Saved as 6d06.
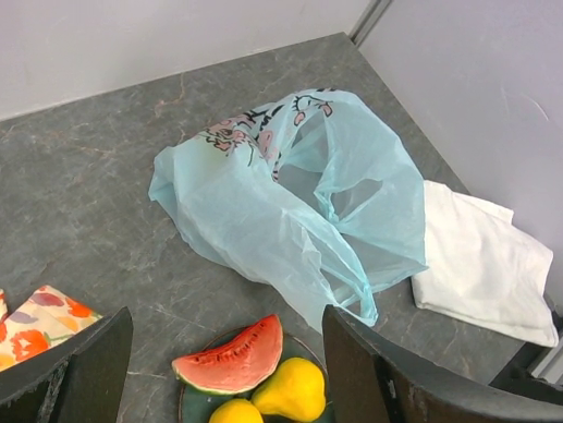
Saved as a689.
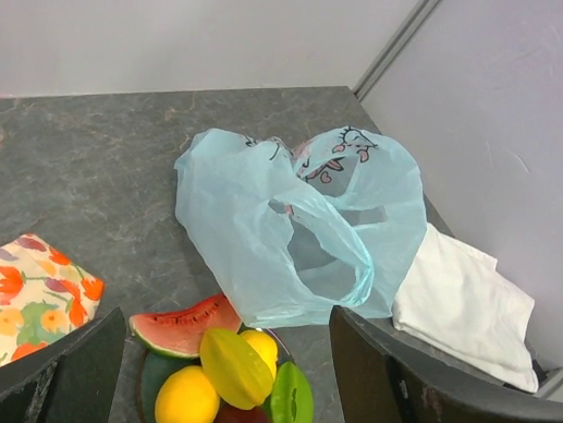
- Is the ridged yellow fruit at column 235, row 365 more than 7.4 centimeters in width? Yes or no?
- No
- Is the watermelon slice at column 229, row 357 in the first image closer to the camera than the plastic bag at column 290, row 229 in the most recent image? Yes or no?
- No
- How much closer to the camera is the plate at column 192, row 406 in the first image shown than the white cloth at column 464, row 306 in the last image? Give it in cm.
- 24.8 centimeters
